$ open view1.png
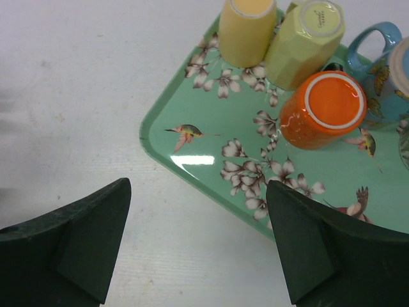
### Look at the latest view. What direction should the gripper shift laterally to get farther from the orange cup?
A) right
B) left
B

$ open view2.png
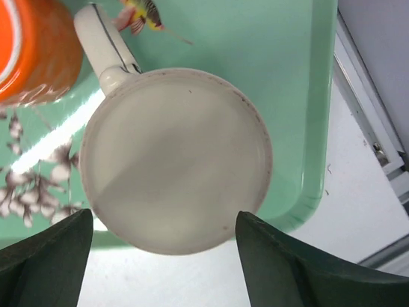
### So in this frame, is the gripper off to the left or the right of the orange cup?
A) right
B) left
A

